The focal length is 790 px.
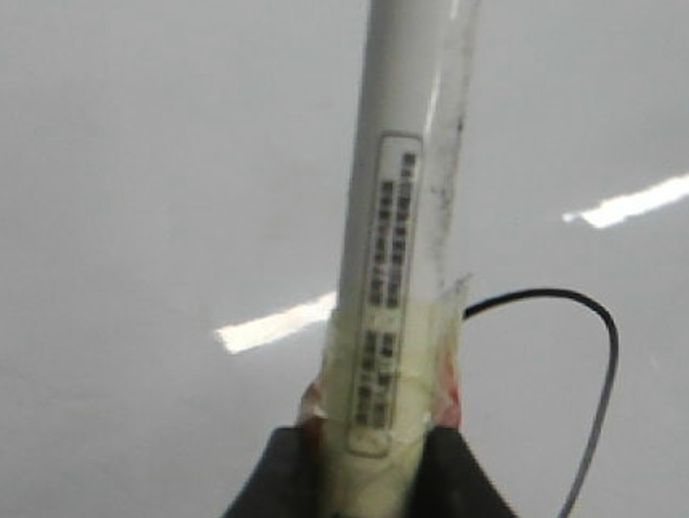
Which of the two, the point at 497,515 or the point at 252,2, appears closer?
the point at 497,515

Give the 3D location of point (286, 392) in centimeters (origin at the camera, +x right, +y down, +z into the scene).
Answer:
(-1.8, 4.1, 24.2)

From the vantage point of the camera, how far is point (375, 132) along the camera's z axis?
0.100 metres

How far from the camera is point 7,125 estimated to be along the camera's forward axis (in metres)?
0.217

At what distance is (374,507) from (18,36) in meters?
0.175

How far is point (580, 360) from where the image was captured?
28.1 cm

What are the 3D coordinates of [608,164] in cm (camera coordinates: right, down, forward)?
(9.6, -3.5, 28.7)

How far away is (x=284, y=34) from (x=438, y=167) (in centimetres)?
15.9

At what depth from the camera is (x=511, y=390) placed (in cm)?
27.1

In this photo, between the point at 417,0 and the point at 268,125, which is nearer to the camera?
the point at 417,0

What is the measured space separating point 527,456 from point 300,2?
169 millimetres

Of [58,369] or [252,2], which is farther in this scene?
[252,2]

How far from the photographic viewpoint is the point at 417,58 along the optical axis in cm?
9.7

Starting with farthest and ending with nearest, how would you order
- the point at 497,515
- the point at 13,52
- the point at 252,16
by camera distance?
1. the point at 252,16
2. the point at 13,52
3. the point at 497,515

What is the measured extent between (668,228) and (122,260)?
19.8 cm

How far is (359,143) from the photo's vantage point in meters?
0.103

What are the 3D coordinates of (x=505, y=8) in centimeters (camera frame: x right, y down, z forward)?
(5.6, -8.7, 27.3)

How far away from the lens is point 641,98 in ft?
0.961

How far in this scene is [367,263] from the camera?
0.331 ft

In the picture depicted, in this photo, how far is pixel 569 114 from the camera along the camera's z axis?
281 millimetres

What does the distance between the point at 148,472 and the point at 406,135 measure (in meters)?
0.164

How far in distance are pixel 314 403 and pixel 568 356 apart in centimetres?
18.8

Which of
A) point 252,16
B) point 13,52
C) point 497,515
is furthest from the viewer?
point 252,16
